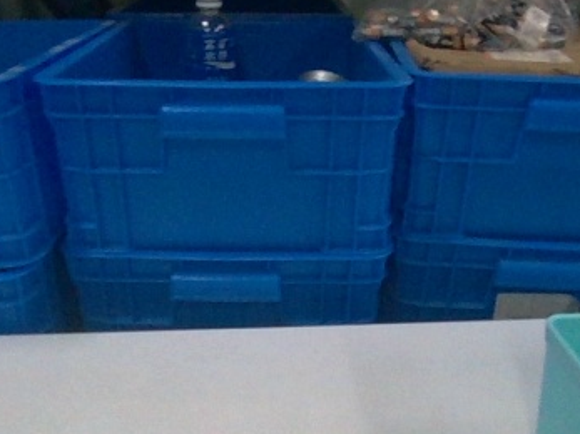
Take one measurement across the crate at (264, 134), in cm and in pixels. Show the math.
Actual span ≈ 28.6 cm
Opposite edges: (55, 134), (393, 134)
Span in the image = 393 − 55 = 338 px
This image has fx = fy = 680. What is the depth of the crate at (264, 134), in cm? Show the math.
Distance = focal length × actual span ÷ span in the image = 680 × 28.6 ÷ 338 = 57.5 cm
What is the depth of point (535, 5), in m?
0.770
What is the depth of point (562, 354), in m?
0.402
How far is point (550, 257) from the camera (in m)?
0.667
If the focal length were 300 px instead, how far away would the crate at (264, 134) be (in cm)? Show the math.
Distance = focal length × actual span ÷ span in the image = 300 × 28.6 ÷ 338 = 25.4 cm
